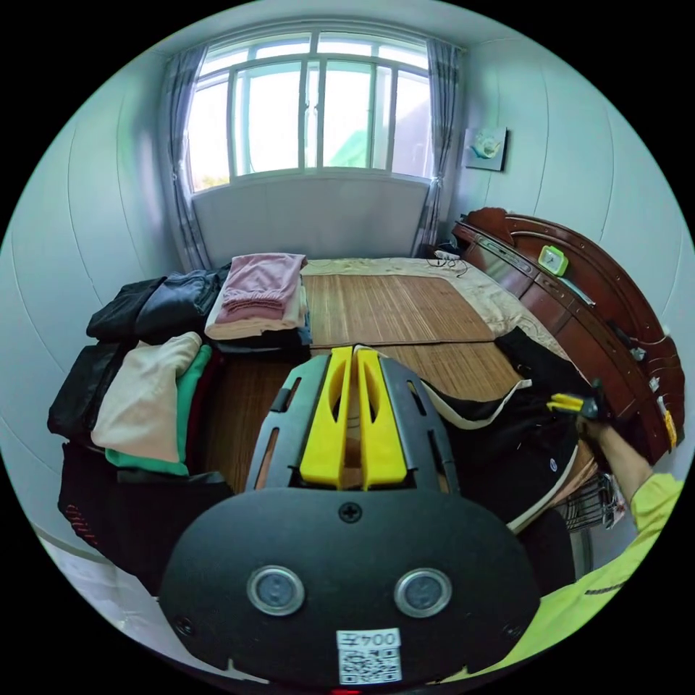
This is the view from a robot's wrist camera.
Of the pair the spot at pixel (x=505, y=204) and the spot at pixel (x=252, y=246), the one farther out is the spot at pixel (x=252, y=246).
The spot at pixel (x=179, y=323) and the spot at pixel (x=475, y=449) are 4 ft apart.
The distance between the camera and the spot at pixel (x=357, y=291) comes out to 4 ft.
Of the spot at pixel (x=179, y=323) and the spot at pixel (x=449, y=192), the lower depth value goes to the spot at pixel (x=179, y=323).
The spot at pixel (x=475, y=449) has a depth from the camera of 2 ft.
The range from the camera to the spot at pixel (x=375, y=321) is 3 ft.
